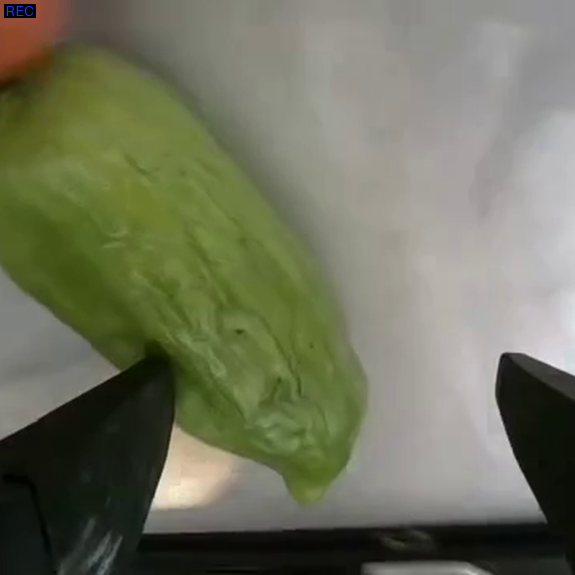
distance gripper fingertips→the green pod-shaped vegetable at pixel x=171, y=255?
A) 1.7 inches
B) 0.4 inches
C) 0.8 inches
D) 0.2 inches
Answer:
A) 1.7 inches
